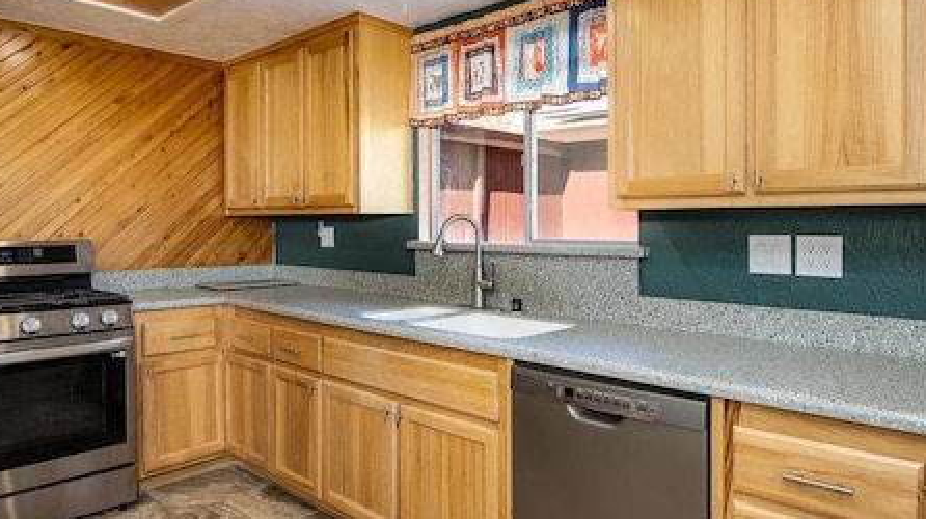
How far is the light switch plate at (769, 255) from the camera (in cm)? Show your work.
Opposite edges: (747, 255), (792, 255)
True size ≈ 14.6 cm
Apparent size = 792 - 747 = 45 px
Focal length ≈ 630 px
Distance = focal length × true size / apparent size = 630 × 14.6 / 45 = 204.4 cm
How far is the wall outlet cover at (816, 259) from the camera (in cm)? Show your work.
Opposite edges: (794, 256), (843, 256)
True size ≈ 14.9 cm
Apparent size = 843 - 794 = 49 px
Distance = focal length × true size / apparent size = 630 × 14.9 / 49 = 191.6 cm
